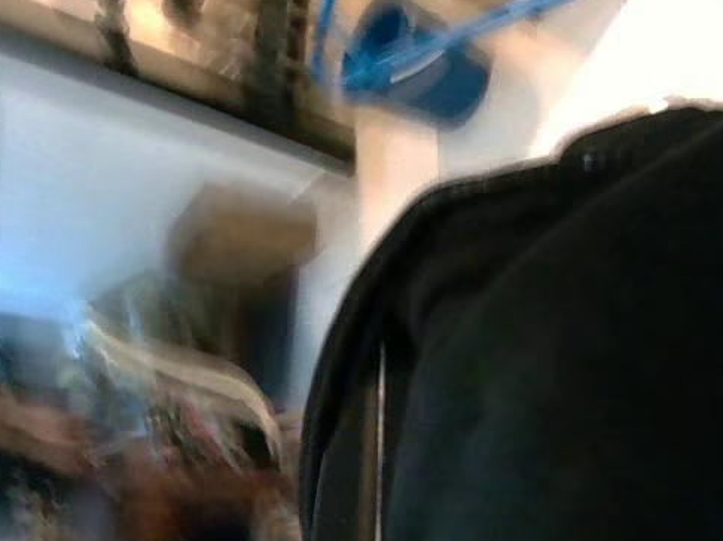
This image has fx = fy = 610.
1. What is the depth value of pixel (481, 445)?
About 3.1 in.
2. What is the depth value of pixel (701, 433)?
About 2.8 in.
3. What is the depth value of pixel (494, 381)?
About 3.2 in.
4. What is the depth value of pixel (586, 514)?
About 2.8 in.
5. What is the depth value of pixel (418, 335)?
About 3.7 in.
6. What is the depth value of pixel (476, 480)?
About 3.1 in.
